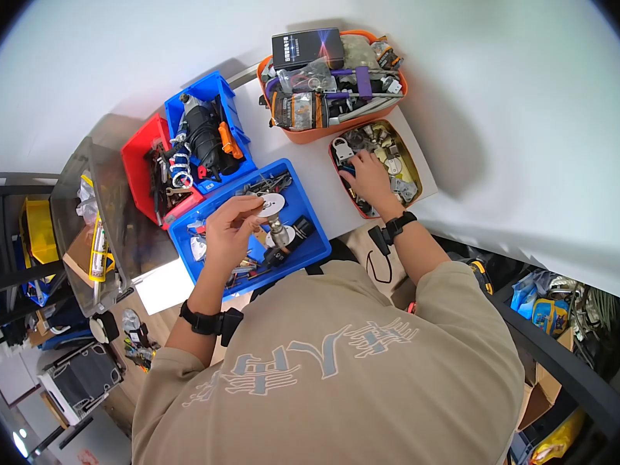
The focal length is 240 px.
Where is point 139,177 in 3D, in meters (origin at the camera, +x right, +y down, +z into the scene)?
(-0.582, -0.189, 0.645)

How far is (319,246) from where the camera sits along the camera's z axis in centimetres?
63.7

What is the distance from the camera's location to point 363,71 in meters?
0.48

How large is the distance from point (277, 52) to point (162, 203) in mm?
575

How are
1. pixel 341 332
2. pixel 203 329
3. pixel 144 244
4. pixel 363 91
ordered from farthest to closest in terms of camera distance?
pixel 144 244, pixel 363 91, pixel 203 329, pixel 341 332

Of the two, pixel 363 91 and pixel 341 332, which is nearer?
pixel 341 332

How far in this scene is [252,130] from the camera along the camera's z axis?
0.69 metres

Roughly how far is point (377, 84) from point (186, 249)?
29.04 inches

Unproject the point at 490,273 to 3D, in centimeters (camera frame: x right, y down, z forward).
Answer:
(96.1, 21.8, 98.9)

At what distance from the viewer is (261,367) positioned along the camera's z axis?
0.781 feet

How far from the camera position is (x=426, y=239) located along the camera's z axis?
1.418ft

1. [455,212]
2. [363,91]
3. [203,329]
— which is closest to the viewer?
[203,329]

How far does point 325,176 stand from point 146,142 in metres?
0.63

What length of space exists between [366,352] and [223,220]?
0.26 metres

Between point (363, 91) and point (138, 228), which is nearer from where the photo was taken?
point (363, 91)

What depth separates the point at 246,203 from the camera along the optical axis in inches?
14.01

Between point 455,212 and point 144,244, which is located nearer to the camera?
point 144,244

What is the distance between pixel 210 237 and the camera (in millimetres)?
340

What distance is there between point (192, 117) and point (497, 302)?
888 mm

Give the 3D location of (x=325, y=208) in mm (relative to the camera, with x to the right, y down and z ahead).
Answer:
(44, -71, 696)

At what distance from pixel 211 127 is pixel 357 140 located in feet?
1.31

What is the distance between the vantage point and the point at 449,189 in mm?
668

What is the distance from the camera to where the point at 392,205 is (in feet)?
1.60
